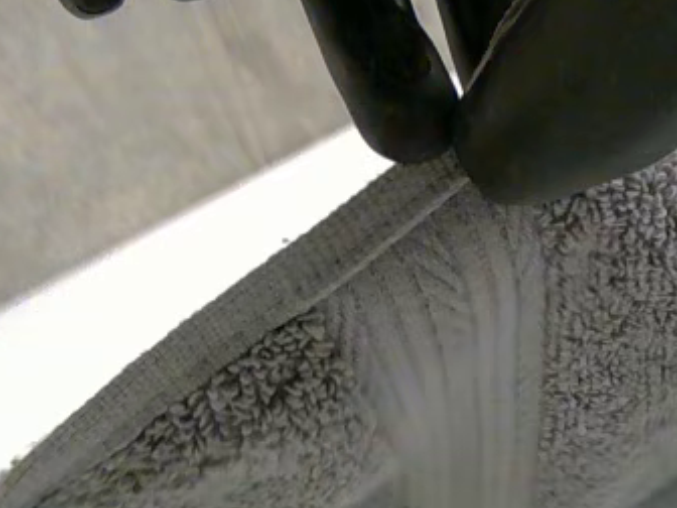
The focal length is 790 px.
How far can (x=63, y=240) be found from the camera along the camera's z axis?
691 millimetres

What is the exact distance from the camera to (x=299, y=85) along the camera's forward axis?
750mm

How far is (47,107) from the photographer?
2.159 feet

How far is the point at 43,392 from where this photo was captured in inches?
20.46

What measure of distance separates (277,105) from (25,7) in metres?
0.22

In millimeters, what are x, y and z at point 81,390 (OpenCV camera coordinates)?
(-154, 82, 503)

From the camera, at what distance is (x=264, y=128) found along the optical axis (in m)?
0.74

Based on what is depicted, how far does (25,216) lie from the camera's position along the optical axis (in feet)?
2.21

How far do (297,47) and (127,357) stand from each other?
35.1 cm

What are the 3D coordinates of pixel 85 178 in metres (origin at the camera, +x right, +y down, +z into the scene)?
(-0.209, -0.064, 0.685)

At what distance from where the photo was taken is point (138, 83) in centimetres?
68.4

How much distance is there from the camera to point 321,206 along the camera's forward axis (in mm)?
624

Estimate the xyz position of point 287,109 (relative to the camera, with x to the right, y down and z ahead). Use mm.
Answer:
(-46, -136, 749)

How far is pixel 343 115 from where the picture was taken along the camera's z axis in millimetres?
778
